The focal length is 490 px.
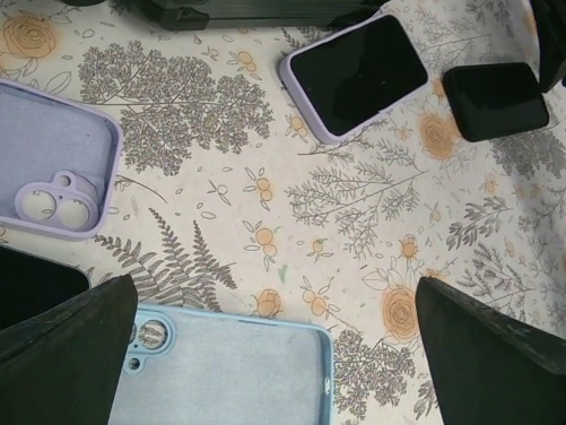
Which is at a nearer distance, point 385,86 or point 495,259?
point 385,86

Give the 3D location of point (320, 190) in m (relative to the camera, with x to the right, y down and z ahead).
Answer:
(0.027, -0.016, 0.360)

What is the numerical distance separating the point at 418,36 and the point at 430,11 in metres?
0.044

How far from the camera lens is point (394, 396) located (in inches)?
13.62

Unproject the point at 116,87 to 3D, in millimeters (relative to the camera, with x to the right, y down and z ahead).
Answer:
(-102, -76, 297)

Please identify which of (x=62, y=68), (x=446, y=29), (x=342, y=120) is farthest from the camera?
(x=446, y=29)

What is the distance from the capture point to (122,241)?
0.902 feet

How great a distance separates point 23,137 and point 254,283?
157 millimetres

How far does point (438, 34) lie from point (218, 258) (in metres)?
0.343

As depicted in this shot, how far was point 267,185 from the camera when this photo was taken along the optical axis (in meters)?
0.336

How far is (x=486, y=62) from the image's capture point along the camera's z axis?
1.723ft

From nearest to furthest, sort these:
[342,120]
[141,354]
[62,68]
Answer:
[141,354] < [62,68] < [342,120]

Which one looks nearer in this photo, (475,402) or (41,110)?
(475,402)

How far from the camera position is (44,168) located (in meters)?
0.259

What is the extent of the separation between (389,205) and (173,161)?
0.179 m

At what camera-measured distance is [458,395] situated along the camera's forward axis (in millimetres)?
112

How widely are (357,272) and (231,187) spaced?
114mm

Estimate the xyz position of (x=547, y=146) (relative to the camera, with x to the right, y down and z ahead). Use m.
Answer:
(0.296, -0.074, 0.547)

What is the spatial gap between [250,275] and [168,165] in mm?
86

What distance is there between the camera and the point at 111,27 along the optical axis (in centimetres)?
30.6

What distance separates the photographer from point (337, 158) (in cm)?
37.7

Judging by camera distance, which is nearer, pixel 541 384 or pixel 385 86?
pixel 541 384

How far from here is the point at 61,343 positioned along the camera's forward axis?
0.100m
